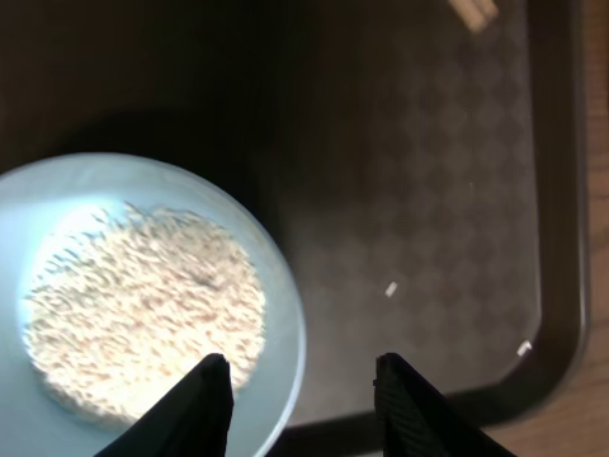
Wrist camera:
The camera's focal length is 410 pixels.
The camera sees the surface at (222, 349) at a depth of 6.4in.
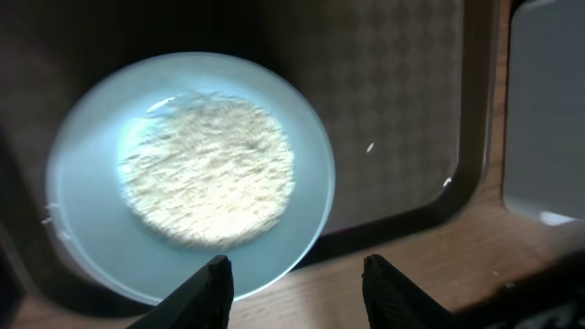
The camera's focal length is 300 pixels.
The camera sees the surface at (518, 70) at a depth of 8.4in.
